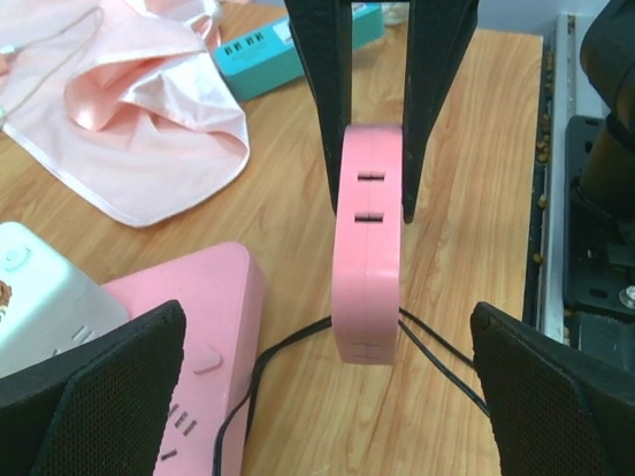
Prompt: To put a marker next to the white cube socket on the side nearest the blue power strip, should it go on the left or right of the white cube socket in the photo?
Response: right

Prompt: If fog creeps into the image from the top edge, which of the white cube socket or the blue power strip is swallowed first?
Response: the blue power strip

Prompt: Using pixel coordinates with the origin at the top-left corner, does the white cube socket have a larger x value than the blue power strip?
Response: no

Prompt: A gripper starting at the camera moves straight at a fixed speed. Which of the white cube socket or the blue power strip takes more time to reach?
Response: the blue power strip

